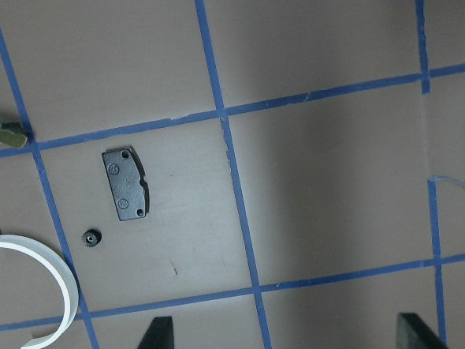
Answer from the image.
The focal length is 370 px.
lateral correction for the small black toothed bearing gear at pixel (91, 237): Left
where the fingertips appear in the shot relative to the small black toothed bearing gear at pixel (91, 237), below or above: Below
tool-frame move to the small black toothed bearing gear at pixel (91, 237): Left 22.3 cm, down 3.7 cm, forward 30.4 cm
